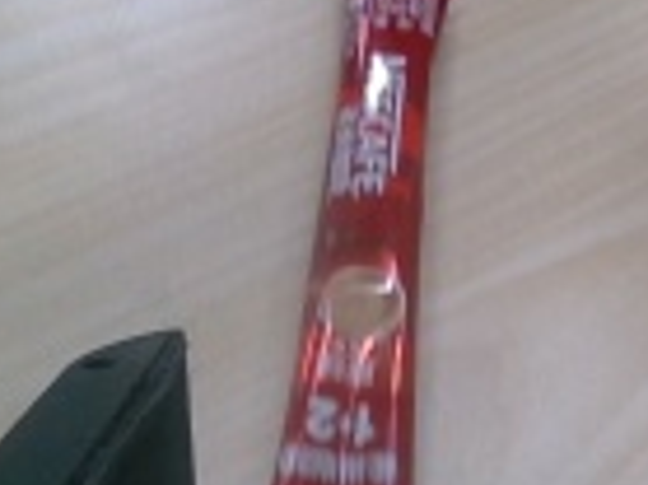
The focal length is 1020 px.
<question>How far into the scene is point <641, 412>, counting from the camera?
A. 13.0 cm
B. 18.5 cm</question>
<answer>B.</answer>
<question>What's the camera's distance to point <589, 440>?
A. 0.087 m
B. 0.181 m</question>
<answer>B.</answer>
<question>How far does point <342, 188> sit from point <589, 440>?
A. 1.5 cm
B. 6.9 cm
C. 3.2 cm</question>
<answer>B.</answer>
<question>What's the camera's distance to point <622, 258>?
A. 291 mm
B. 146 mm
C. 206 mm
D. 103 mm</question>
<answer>C.</answer>
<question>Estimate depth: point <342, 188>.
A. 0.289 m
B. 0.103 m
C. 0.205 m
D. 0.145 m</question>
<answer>C.</answer>
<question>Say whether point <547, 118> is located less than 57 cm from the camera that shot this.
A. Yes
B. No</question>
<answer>A.</answer>
